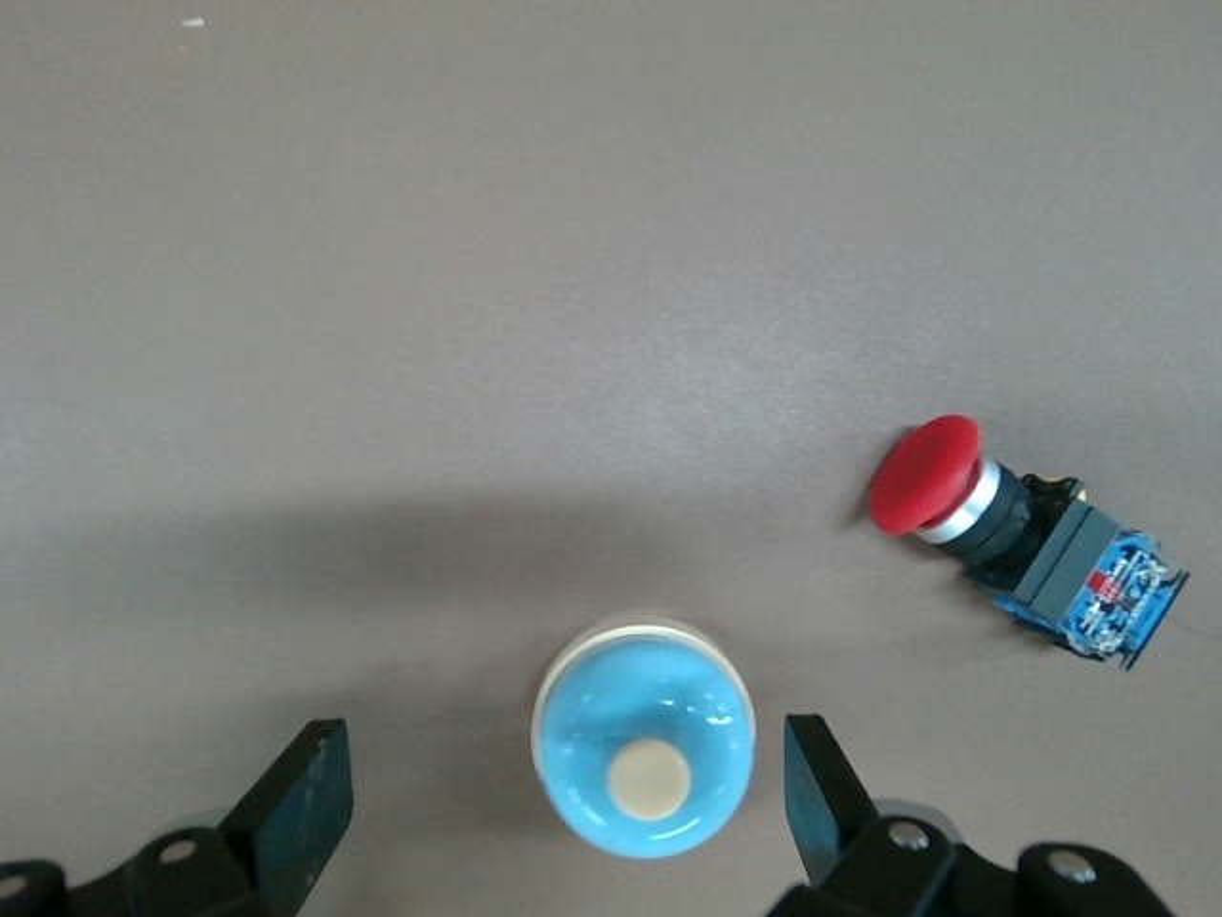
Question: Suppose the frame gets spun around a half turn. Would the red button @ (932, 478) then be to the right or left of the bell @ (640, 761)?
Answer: left

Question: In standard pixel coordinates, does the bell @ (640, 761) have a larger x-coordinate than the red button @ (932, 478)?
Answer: no

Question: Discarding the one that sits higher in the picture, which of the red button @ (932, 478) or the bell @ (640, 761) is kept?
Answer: the bell

